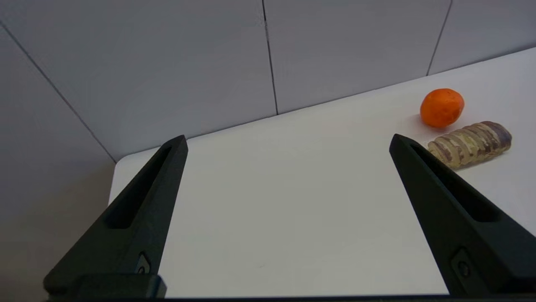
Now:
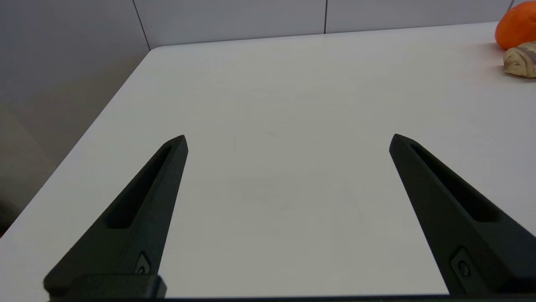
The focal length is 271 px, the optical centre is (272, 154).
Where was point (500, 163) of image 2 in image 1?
[430, 286]
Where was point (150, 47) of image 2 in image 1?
[114, 159]
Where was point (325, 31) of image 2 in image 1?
[277, 112]
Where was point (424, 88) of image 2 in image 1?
[370, 193]
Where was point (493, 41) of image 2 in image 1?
[420, 111]
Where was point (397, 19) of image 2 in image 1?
[339, 92]
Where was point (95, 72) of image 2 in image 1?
[62, 187]
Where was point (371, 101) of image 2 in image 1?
[330, 220]
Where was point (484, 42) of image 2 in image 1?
[413, 114]
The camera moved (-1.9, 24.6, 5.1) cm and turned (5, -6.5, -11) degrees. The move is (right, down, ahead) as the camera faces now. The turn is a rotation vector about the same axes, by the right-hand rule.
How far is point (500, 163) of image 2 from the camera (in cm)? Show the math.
In image 1: (430, 286)
Lens distortion: small
Corrected for the turn = (430, 286) rotated by (-5, 6.5, 11) degrees = (449, 363)
Shift in y = 363 - 163 = 200 px
Pixels from centre = 363 - 154 = 209 px
Depth = (focal length × move down - pixels from centre × move ahead) / shift = (271 × 24.6 - 209 × 5.1) / 200 = (6666.6 - 1065.9) / 200 = 5600.7 / 200 = 28.0 cm
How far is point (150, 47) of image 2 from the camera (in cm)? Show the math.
In image 1: (114, 159)
Lens distortion: small
Corrected for the turn = (114, 159) rotated by (-5, 6.5, 11) degrees = (152, 156)
Shift in y = 156 - 47 = 109 px
Pixels from centre = 156 - 154 = 2 px
Depth = (focal length × move down - pixels from centre × move ahead) / shift = (271 × 24.6 - 2 × 5.1) / 109 = (6666.6 - 10.2) / 109 = 6656.4 / 109 = 61.1 cm
